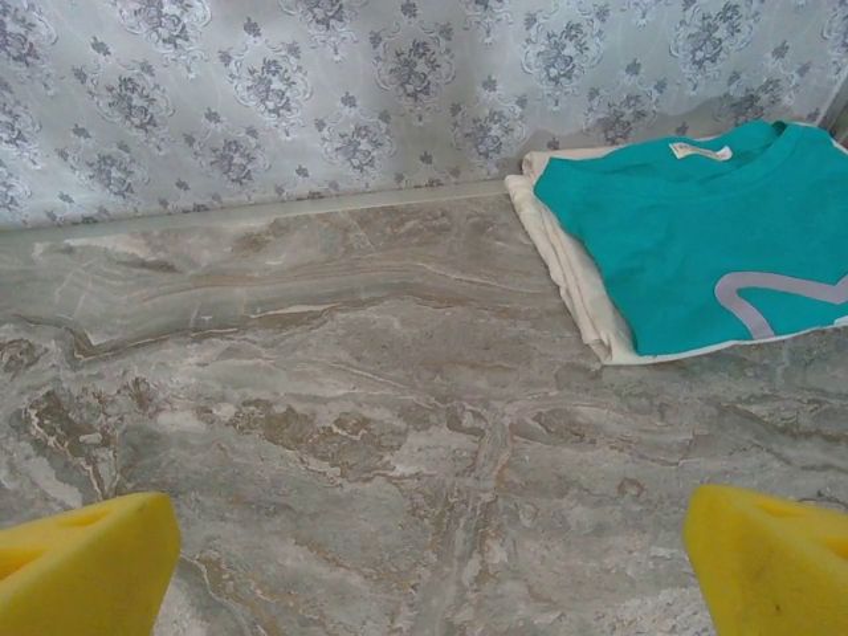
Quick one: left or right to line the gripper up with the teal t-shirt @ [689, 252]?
right
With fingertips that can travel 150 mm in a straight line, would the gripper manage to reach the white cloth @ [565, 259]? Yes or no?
no
